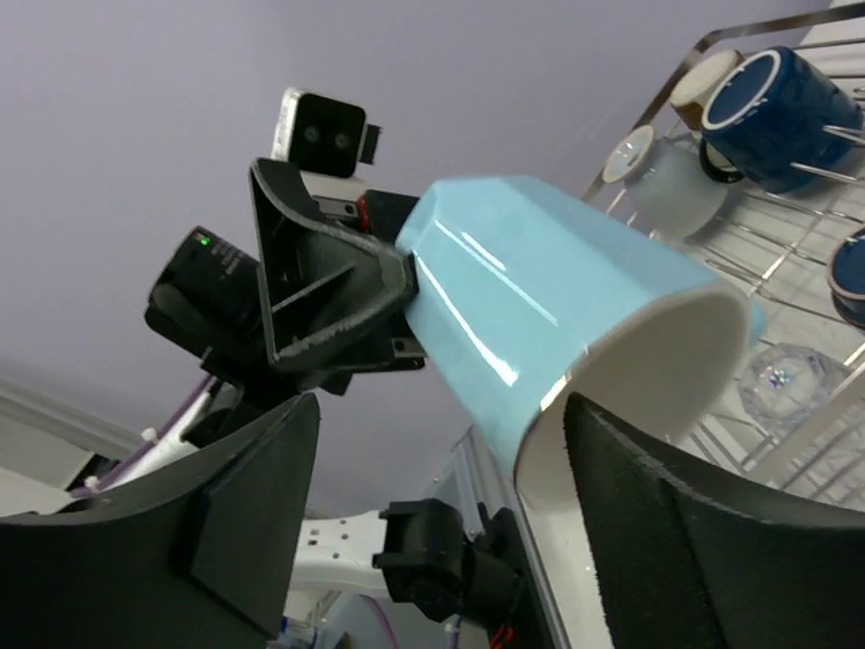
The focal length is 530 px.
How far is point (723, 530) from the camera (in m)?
0.067
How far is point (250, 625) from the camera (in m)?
0.101
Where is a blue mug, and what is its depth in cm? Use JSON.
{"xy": [545, 300], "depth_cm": 13.3}
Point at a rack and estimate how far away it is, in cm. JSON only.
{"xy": [771, 244], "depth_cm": 46.6}
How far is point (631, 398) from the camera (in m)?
0.162
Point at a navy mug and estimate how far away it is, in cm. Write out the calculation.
Pixel: (767, 115)
Endpoints: (725, 81), (836, 163)
Size in the image = √((836 - 725)² + (163 - 81)²) = 138 px
Physical size ≈ 11.0 cm
Distance = focal length × physical size / size in the image = 530 × 11.0 / 138 = 42.2 cm
